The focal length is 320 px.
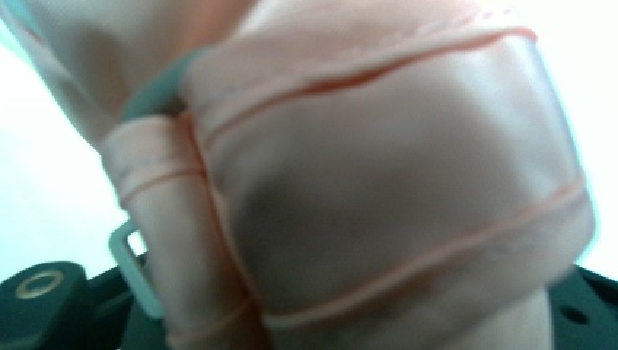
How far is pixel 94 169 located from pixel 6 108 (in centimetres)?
10.2

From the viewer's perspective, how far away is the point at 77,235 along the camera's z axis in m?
0.252

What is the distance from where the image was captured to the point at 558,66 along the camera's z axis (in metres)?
0.319

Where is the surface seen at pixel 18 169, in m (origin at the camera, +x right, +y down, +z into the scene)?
(-0.246, -0.005, 0.265)

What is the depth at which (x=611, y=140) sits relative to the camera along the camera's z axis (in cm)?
29.9

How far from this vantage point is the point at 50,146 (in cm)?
27.3

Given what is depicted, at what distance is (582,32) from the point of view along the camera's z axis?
1.085ft

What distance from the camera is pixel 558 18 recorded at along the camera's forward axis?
33.5cm

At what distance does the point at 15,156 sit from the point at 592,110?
20.93 inches

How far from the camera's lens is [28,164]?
26.8 centimetres

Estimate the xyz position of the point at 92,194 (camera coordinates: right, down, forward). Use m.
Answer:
(-0.181, 0.016, 0.263)

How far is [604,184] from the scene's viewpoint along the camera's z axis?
286 millimetres

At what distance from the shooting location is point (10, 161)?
0.267 metres

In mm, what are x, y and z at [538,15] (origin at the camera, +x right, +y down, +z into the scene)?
(245, -171, 335)
